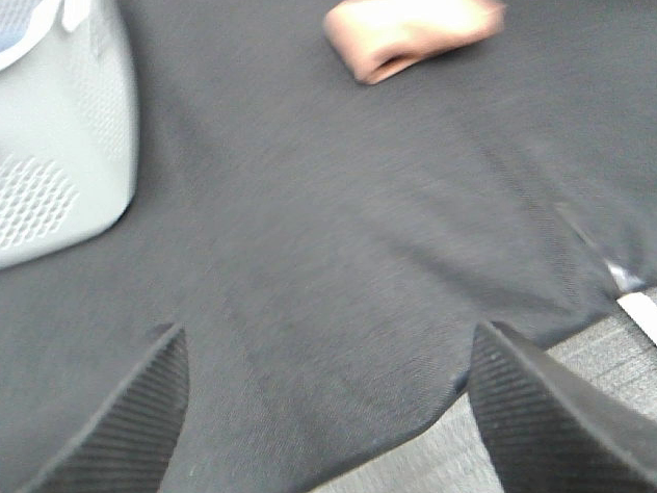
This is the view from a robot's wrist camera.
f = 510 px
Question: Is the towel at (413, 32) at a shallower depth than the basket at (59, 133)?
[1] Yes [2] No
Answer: [2] No

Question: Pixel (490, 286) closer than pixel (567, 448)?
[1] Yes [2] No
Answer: [2] No

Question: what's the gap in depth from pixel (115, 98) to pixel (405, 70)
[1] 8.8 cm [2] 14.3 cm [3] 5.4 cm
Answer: [1] 8.8 cm

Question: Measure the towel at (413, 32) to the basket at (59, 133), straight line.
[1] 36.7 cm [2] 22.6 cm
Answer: [1] 36.7 cm

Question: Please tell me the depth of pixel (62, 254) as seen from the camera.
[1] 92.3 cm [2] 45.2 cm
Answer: [2] 45.2 cm

